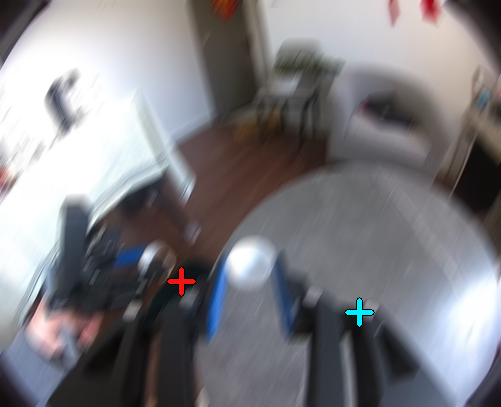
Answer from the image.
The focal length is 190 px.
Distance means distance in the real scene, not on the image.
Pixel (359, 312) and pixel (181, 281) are 0.54 m apart.
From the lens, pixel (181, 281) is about 0.51 m away.
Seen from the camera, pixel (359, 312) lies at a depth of 0.06 m.
